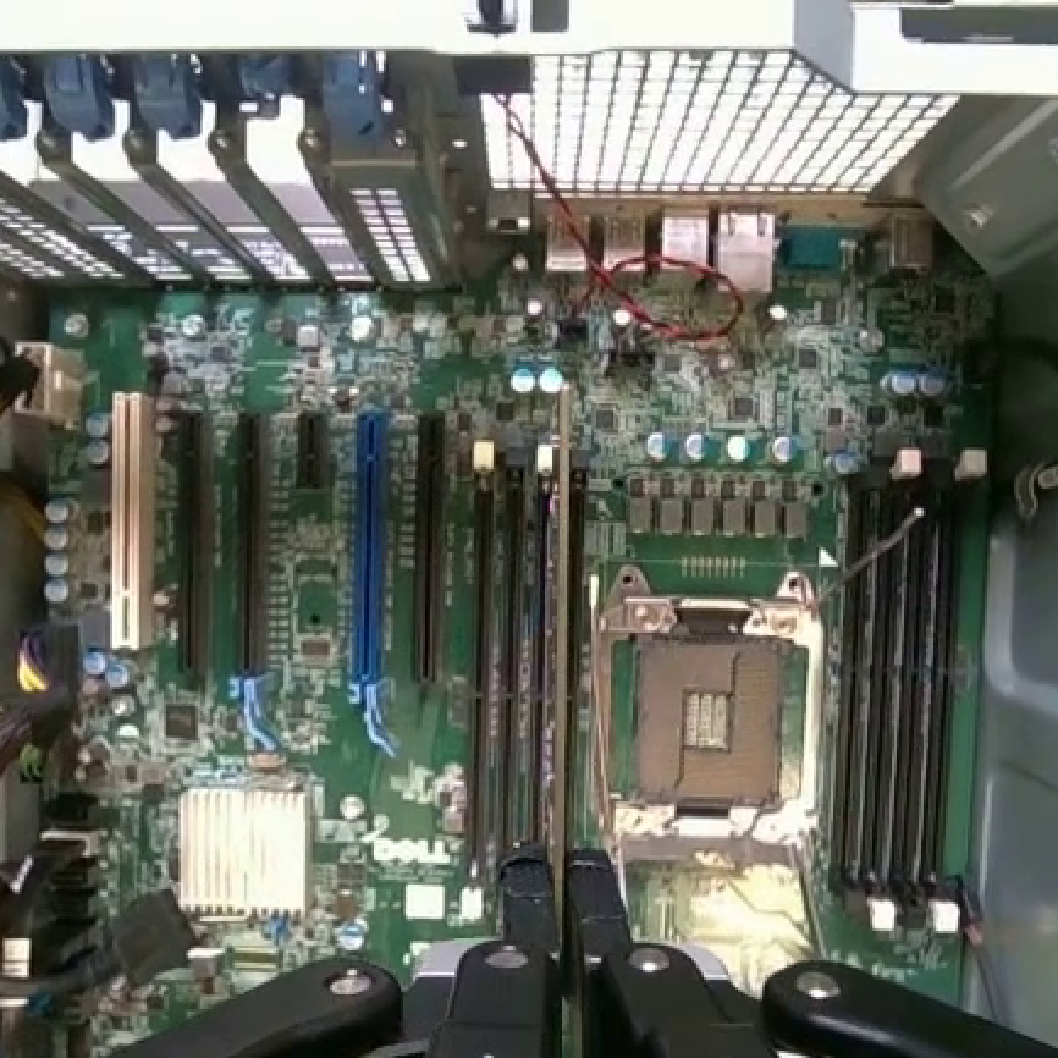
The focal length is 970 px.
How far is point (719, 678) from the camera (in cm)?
32.5
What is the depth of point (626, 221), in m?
0.30
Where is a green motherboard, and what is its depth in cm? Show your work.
Pixel: (433, 507)
Endpoints: (83, 660), (980, 605)
Span in pixels = √((980 - 83)² + (660 - 605)²) = 899 px
Actual span ≈ 30.5 cm
Distance = focal length · actual span / span in pixels = 970 · 30.5 / 899 = 32.9 cm
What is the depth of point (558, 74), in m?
0.21
